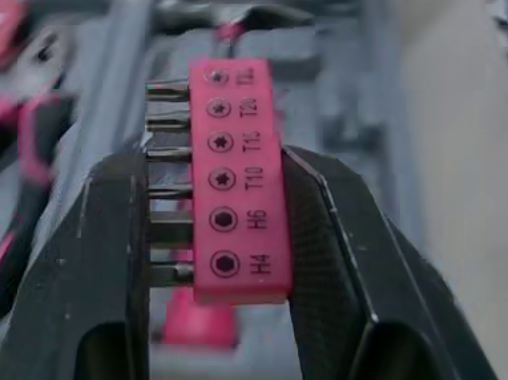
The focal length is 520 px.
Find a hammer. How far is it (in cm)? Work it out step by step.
Position in the image: (236, 12)
Edges: (165, 28), (312, 16)
Size in pixels = sqrt((312 - 165)^2 + (28 - 16)^2) = 147 px
Actual size: about 7.6 cm
Depth = focal length * actual size / size in pixels = 520 * 7.6 / 147 = 26.9 cm
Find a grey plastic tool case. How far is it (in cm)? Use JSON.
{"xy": [337, 69], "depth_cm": 24.8}
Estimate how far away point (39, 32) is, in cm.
27.4
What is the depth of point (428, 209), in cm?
19.8
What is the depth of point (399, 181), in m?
0.200
